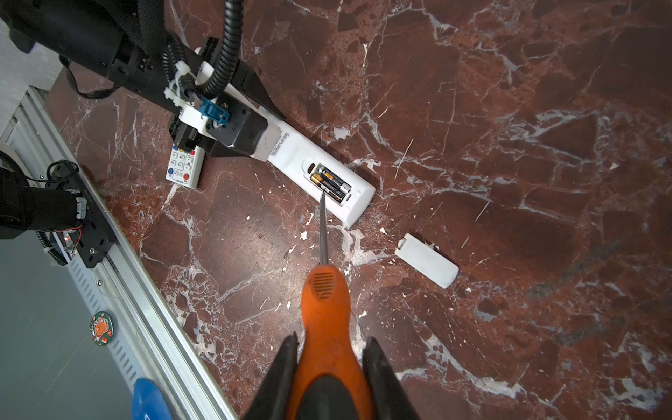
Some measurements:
Camera-to-screwdriver near (326, 302) range? I need it in inches. 3.9 inches.
